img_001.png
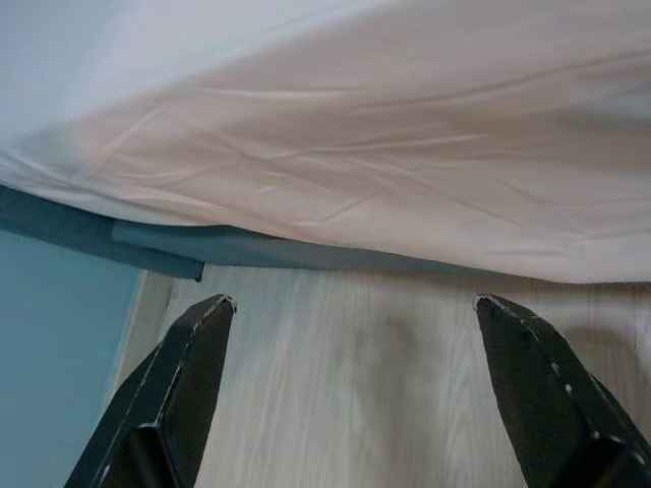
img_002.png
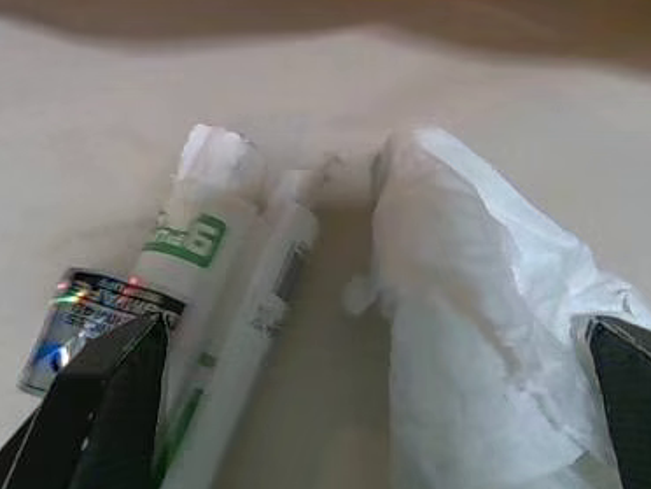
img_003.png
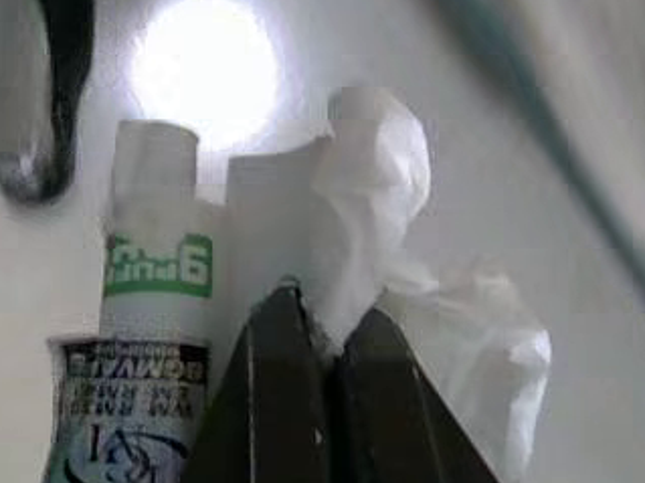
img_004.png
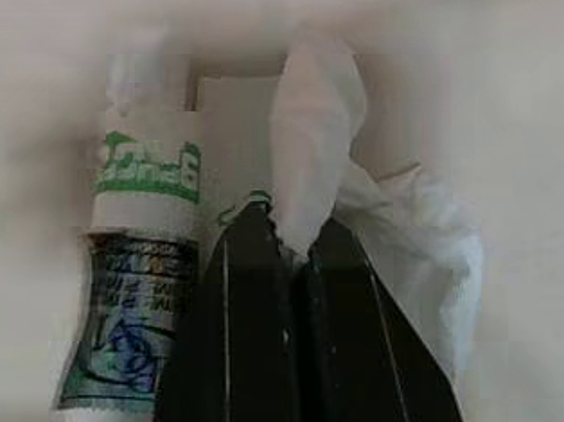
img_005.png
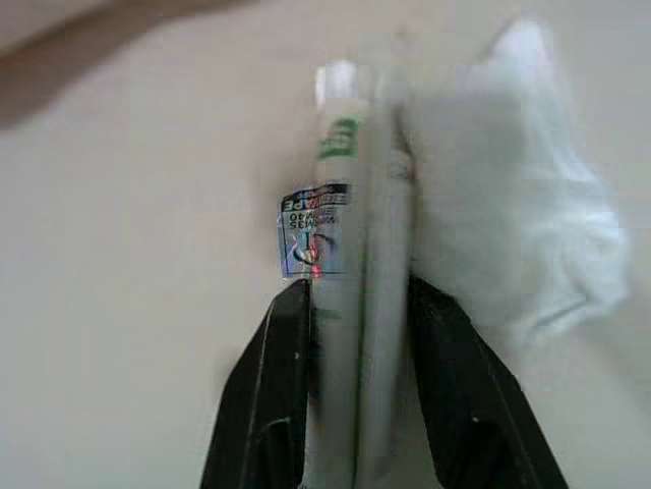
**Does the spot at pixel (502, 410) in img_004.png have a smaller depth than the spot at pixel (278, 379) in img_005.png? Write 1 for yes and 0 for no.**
0

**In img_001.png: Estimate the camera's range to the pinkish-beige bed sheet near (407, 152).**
8.9 in

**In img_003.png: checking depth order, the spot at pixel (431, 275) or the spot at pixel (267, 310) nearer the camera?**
the spot at pixel (267, 310)

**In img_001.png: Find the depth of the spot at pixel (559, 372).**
2.9 in

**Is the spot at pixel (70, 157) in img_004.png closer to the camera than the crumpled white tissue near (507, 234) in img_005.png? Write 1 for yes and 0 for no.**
0

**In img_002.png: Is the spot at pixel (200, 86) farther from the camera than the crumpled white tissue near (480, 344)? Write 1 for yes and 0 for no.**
1

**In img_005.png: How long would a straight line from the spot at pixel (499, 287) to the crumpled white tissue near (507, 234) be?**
0.5 in

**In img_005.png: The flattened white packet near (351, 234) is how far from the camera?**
3.5 in

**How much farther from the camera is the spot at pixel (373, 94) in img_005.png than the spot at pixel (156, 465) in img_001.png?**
1.2 in

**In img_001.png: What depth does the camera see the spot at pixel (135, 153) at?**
11.9 in

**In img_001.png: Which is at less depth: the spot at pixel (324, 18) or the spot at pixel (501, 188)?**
the spot at pixel (324, 18)

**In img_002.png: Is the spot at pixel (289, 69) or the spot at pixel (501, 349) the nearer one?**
the spot at pixel (501, 349)

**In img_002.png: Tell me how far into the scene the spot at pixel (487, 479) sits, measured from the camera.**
3.7 in

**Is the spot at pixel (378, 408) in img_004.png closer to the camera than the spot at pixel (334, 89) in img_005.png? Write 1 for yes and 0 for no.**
1

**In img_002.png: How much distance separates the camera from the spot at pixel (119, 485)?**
3.2 in

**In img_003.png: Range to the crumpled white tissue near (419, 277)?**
4.6 in

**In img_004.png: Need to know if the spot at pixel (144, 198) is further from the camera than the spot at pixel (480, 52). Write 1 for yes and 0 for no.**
0

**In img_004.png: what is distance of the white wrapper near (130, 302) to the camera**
3.8 in

